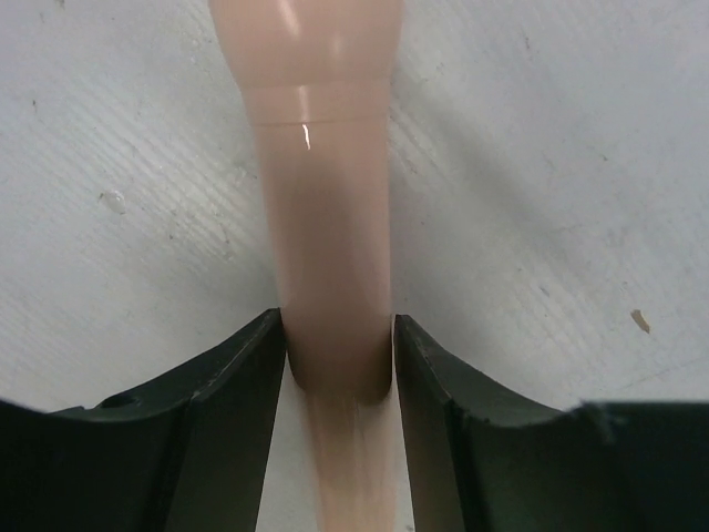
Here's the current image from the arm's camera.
The straight-line distance between the gripper tips and the microphone located at (x=330, y=178) is 0.06 metres.
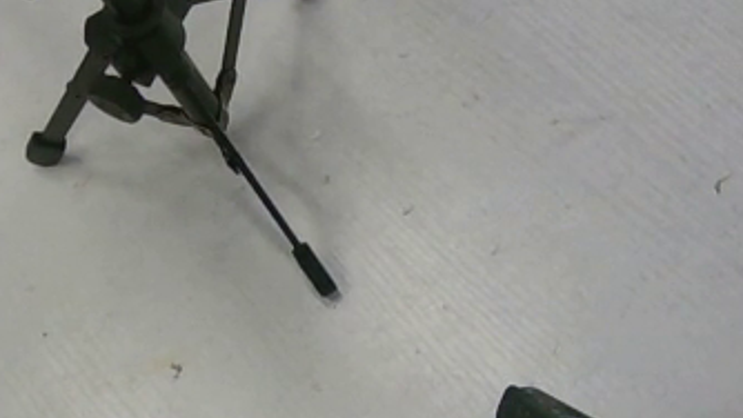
The straight-line distance between the gripper tips and the tripod stand located at (x=154, y=43) is 0.19 metres.
